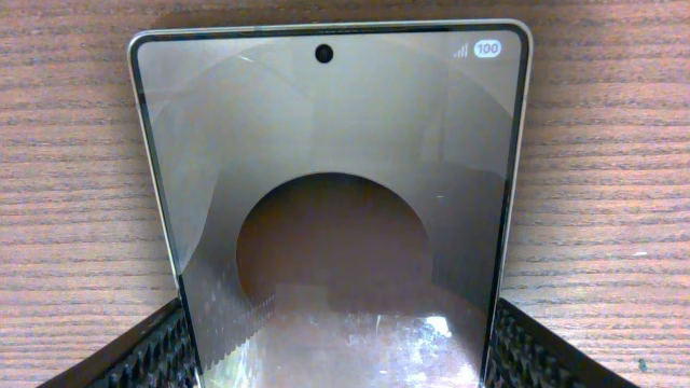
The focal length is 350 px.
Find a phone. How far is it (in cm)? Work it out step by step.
Pixel: (334, 129)
Endpoints: (159, 209), (511, 202)
Size in the image = √((511 − 159)² + (209 − 202)²) = 352 px
True size ≈ 7.7 cm
Distance from the camera = focal length × true size / size in the image = 350 × 7.7 / 352 = 7.7 cm
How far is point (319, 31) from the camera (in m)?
0.064
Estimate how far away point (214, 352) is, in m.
0.088
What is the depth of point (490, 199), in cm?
7.4
